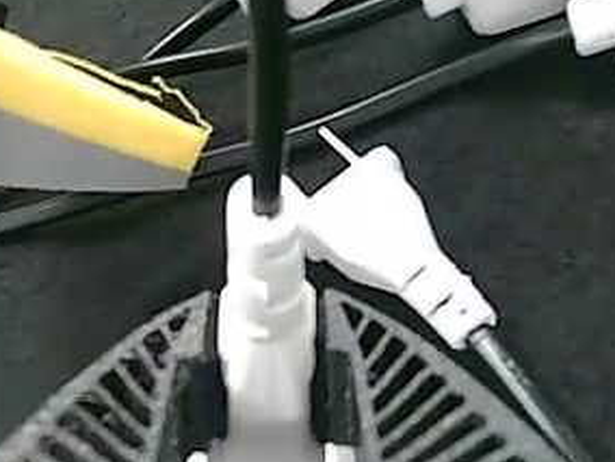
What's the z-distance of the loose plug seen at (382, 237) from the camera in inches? 6.8 inches or so.
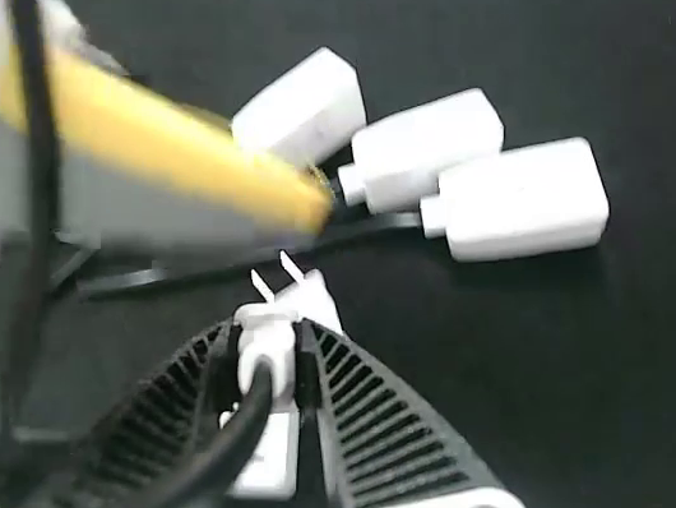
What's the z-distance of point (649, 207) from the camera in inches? 8.0 inches or so.
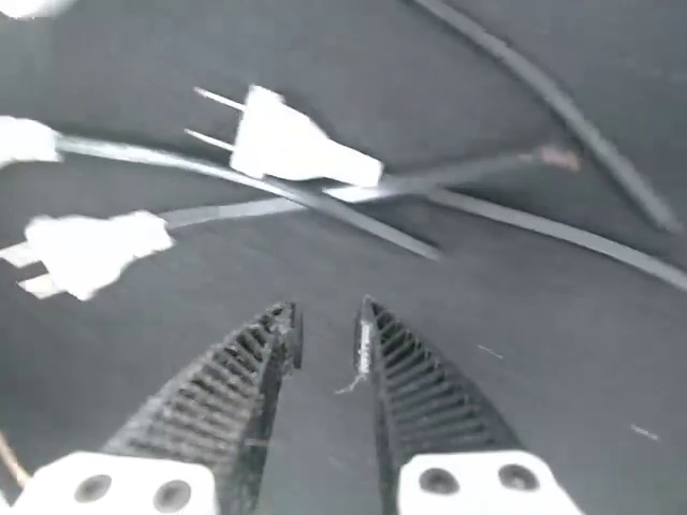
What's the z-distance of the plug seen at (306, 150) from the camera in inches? 6.0 inches or so.
